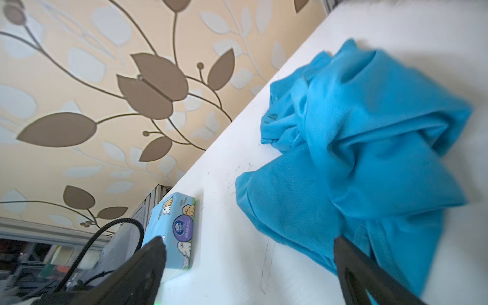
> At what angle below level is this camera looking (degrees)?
36°
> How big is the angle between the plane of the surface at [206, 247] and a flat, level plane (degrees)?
0°
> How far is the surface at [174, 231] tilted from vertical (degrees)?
5°
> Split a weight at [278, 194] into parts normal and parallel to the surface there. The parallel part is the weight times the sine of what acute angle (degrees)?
28°
